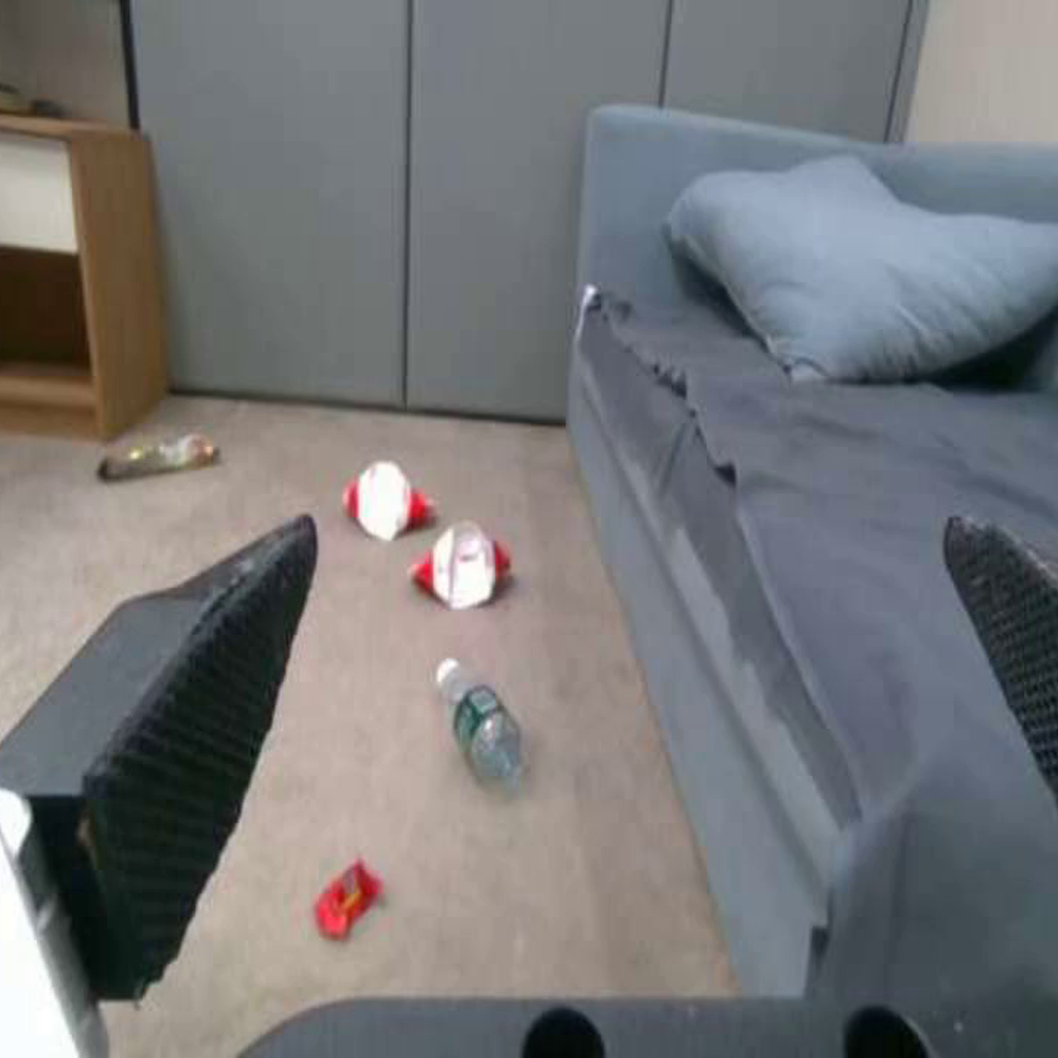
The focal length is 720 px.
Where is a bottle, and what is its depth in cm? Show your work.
Location: (485, 729)
Edges: (454, 737), (504, 709)
Size in the image = sqrt((504 - 454)^2 + (737 - 709)^2) = 57 px
Real size ≈ 5.7 cm
Depth = focal length * real size / size in the image = 720 * 5.7 / 57 = 72.0 cm
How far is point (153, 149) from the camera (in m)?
1.491
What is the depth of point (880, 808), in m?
0.360
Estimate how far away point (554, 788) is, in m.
0.764
